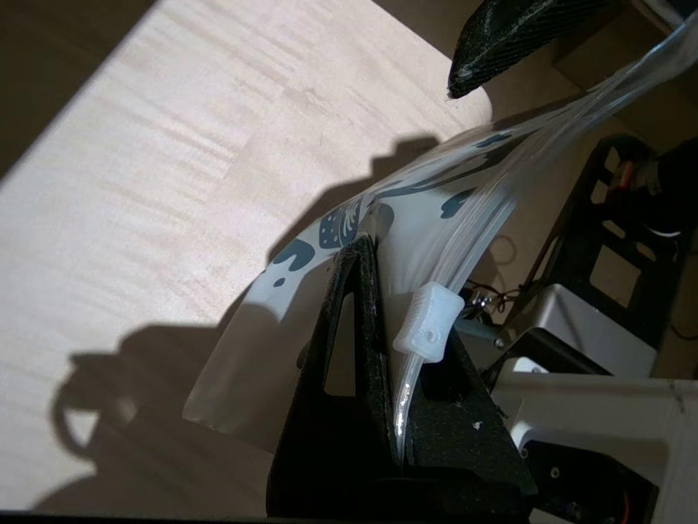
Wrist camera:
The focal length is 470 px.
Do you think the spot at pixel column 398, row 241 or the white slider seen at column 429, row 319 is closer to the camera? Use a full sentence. The nearer to the camera, of the spot at pixel column 398, row 241 and the white slider seen at column 429, row 319, is the white slider seen at column 429, row 319.
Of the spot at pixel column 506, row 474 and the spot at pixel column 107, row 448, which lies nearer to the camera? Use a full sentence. In the comparison between the spot at pixel column 506, row 474 and the spot at pixel column 107, row 448, the closer to the camera is the spot at pixel column 506, row 474.
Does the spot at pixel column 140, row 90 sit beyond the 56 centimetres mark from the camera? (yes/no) No
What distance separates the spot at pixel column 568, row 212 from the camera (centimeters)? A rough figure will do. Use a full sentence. The range from the camera to the spot at pixel column 568, row 212 is 53 centimetres.
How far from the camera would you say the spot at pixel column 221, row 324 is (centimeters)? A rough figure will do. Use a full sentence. The spot at pixel column 221, row 324 has a depth from the camera of 23 centimetres.
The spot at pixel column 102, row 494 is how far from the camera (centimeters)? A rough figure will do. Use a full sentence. The camera sees the spot at pixel column 102, row 494 at a depth of 20 centimetres.
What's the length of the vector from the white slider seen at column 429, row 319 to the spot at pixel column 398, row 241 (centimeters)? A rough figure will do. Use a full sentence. The white slider seen at column 429, row 319 and the spot at pixel column 398, row 241 are 3 centimetres apart.
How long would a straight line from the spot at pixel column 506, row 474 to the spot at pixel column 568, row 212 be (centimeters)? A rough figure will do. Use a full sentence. The distance from the spot at pixel column 506, row 474 to the spot at pixel column 568, row 212 is 51 centimetres.
